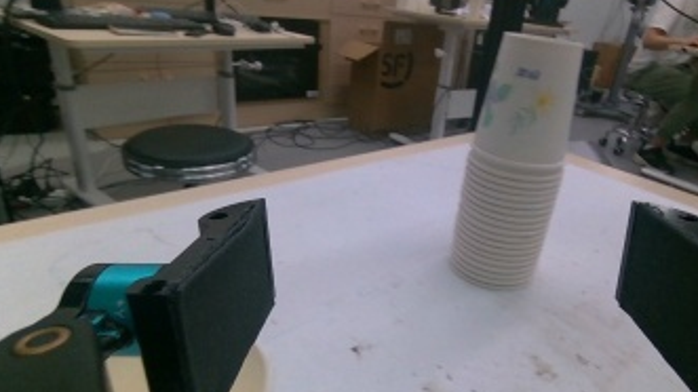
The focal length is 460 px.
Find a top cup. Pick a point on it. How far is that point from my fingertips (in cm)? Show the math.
Where the fingertips would meet: pixel (443, 251), depth ~ 11.4 cm
Top cup: pixel (524, 125), depth ~ 30.4 cm
Forward = object depth - fingertip depth = 30.4 - 11.4 = 19.0 cm
Right of the fingertips ~ 6.9 cm
Down from the fingertips ~ -7.1 cm
Total distance = sqrt(forward**2 + right**2 + down**2) = sqrt(19.0**2 + 6.9**2 + (-7.1)**2) = 21.4 cm
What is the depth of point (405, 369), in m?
0.273
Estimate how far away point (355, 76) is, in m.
2.739
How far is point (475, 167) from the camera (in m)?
0.334
